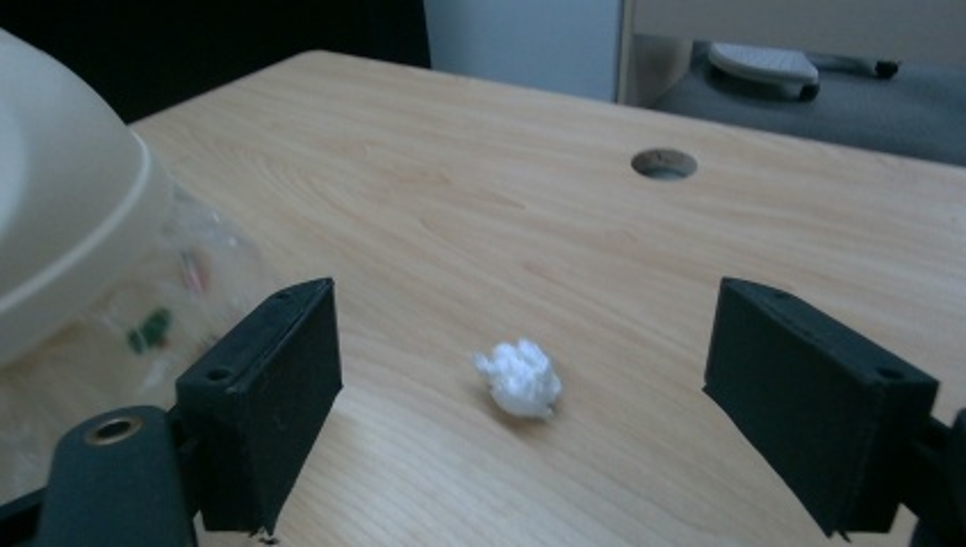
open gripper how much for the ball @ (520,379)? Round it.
Approx. 1 in
